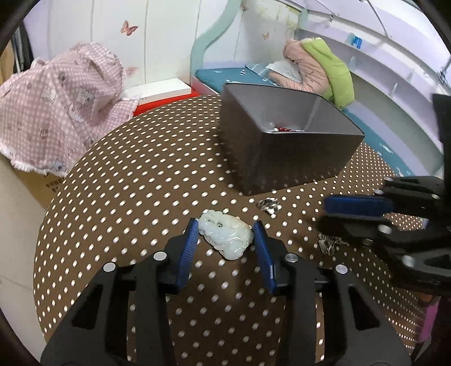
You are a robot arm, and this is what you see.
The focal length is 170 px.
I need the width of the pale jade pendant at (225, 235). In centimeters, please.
2.8 centimeters
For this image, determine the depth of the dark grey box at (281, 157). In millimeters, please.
124 millimeters
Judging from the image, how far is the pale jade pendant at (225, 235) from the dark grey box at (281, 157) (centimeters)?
7.0 centimeters
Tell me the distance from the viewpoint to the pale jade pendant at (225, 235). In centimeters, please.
11.7 centimeters
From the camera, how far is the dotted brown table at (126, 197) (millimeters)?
136 millimeters
